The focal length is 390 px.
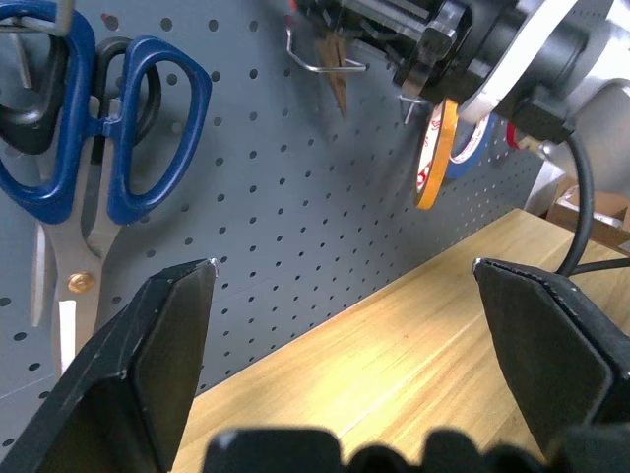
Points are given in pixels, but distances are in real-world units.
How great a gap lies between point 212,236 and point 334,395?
17.9 cm

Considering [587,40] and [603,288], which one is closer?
[587,40]

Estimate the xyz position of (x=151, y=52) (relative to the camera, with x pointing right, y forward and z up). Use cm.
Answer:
(-6.2, 14.6, 7.1)

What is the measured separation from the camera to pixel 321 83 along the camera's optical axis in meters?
0.252

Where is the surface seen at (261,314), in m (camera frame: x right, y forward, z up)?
(-0.044, 0.329, -0.063)

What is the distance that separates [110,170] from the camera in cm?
15.7

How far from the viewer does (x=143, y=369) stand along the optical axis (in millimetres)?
64

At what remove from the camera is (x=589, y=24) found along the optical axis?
162 mm

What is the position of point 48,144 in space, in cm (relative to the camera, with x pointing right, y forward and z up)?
(-10.0, 14.4, 3.6)

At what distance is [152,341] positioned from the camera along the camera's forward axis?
67 millimetres

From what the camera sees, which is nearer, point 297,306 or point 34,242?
point 34,242

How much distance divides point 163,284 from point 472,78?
14.6 cm

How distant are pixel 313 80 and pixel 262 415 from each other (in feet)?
0.838

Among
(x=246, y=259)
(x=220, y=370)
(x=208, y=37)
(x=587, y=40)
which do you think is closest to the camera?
(x=587, y=40)

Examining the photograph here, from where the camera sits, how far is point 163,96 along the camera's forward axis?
0.190 meters

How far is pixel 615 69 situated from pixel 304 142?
171mm

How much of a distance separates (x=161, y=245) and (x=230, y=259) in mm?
56

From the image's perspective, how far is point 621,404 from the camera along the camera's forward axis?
0.061 meters

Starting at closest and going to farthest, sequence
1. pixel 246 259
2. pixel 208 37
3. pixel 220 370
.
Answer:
pixel 208 37 → pixel 246 259 → pixel 220 370

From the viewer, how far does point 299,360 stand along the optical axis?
0.362 m

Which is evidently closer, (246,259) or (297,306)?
(246,259)

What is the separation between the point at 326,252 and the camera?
13.74 inches

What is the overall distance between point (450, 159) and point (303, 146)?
0.204 m
